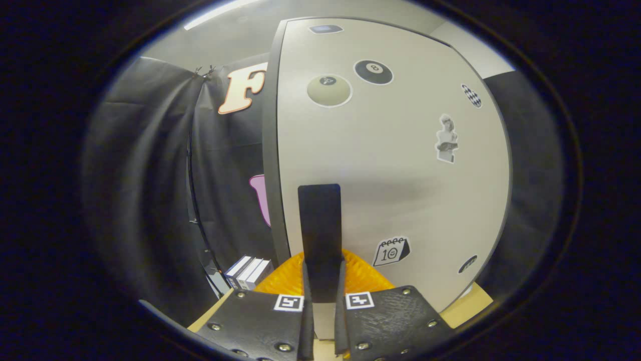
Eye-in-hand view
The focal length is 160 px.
(1) Distance of the spot at pixel x=405, y=206 from the lens? Reply in plain English.
Solution: 14.4 cm.
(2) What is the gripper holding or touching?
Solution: A dark, flat, upright strip
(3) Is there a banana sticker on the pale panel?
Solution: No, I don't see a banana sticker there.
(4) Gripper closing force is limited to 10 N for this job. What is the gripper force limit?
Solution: 10 N
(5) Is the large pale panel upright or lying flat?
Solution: The large pale panel is standing upright.
